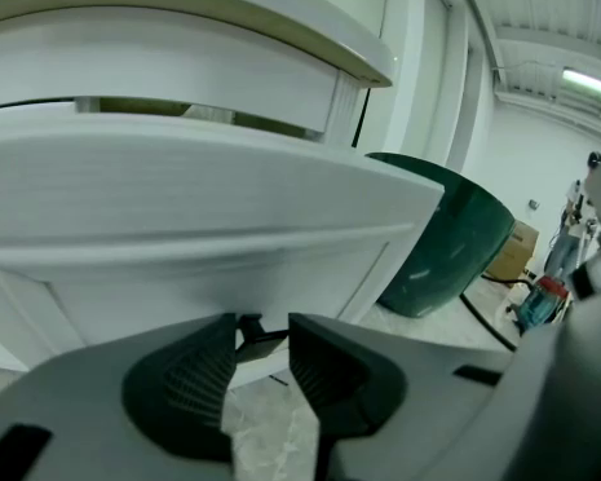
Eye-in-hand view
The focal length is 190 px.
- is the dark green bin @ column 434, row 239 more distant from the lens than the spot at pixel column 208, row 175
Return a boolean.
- True
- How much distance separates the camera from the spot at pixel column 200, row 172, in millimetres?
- Looks like 61 millimetres.
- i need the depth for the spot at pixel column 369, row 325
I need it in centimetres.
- Roughly 85.6 centimetres from the viewpoint.
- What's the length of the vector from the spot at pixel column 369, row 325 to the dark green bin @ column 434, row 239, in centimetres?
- ~46.6 centimetres
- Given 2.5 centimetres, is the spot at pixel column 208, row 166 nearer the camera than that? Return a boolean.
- False
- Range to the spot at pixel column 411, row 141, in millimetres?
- The camera is 1445 millimetres from the spot at pixel column 411, row 141.
